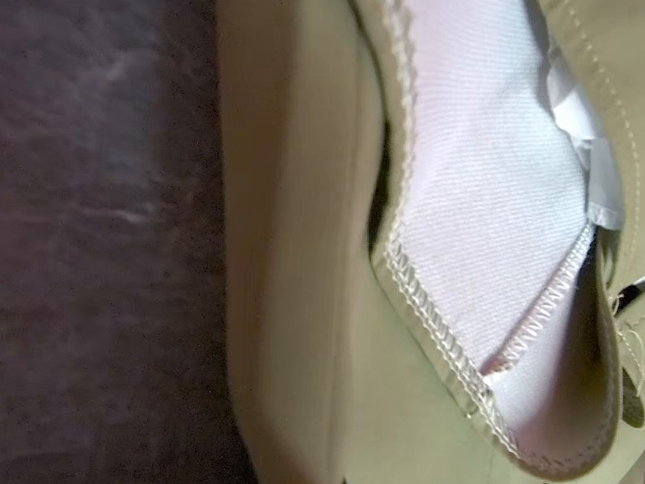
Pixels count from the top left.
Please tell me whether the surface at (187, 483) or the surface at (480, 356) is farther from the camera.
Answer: the surface at (480, 356)
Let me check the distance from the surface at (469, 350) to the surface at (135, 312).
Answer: 7.7 cm
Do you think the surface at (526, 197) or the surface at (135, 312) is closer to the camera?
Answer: the surface at (135, 312)
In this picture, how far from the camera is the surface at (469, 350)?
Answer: 10.6 cm
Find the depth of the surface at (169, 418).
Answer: 7.4 cm
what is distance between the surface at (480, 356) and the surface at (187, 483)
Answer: 7.3 cm
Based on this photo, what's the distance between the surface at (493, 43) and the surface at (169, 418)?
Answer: 9.0 cm
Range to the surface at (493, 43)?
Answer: 8.7 cm
